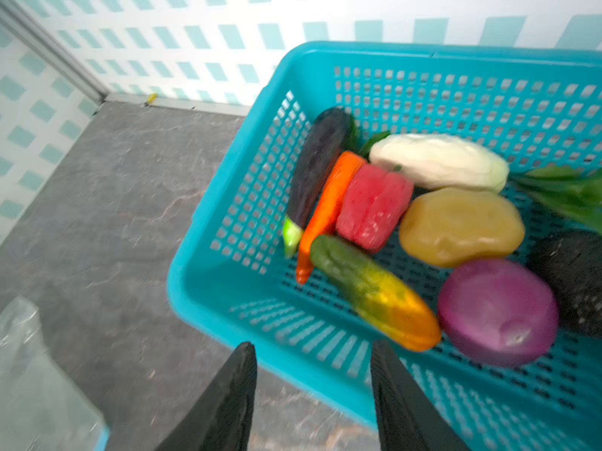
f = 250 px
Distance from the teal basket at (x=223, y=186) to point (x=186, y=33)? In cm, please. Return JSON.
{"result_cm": 27.6}

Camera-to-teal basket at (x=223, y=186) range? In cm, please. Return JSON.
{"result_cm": 21.3}

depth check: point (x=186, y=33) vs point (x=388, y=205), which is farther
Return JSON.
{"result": "point (x=186, y=33)"}

